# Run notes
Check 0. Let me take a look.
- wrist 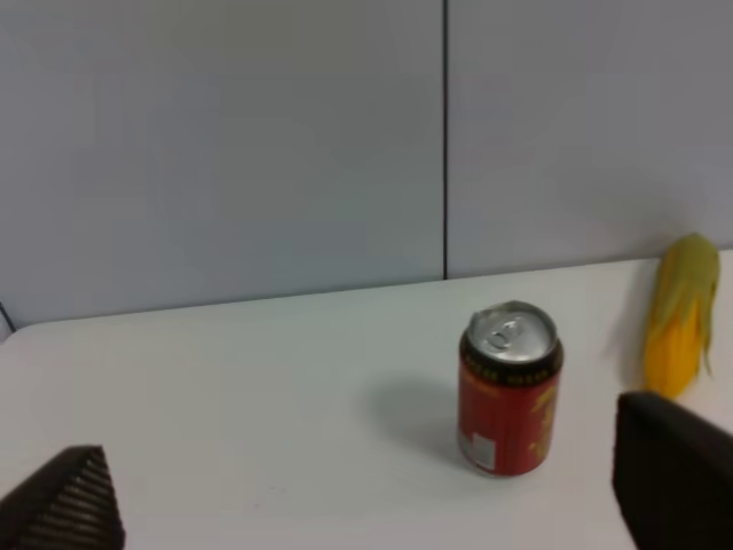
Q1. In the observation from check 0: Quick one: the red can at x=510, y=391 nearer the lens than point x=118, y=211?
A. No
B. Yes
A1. B

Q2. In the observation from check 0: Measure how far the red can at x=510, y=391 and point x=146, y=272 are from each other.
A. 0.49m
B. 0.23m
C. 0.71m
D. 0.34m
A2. D

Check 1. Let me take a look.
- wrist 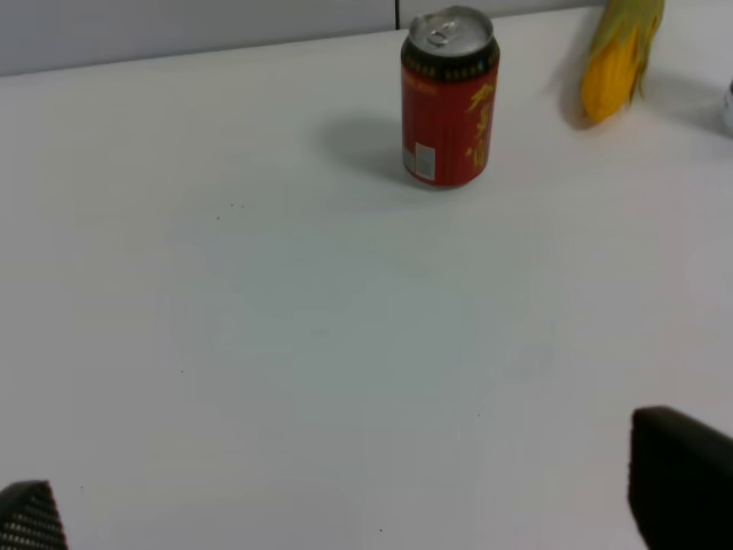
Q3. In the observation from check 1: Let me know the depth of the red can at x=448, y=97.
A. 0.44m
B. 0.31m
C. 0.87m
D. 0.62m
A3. A

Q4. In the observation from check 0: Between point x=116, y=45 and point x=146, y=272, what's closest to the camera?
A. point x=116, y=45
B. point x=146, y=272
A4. A

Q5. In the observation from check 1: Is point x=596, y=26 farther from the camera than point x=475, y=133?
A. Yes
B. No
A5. A

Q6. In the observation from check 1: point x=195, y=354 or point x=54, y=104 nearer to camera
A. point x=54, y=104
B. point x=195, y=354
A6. B

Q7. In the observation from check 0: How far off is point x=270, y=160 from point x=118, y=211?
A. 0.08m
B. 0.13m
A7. B

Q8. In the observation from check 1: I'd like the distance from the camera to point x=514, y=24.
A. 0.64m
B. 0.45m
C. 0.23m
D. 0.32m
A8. A

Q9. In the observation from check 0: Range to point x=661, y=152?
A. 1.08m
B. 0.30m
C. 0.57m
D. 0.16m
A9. C

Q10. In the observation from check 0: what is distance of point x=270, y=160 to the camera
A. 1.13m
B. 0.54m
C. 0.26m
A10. B

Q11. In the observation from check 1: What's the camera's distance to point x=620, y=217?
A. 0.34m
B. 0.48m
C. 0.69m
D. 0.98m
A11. B

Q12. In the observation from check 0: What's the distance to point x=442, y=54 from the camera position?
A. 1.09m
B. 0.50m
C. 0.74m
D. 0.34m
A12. B

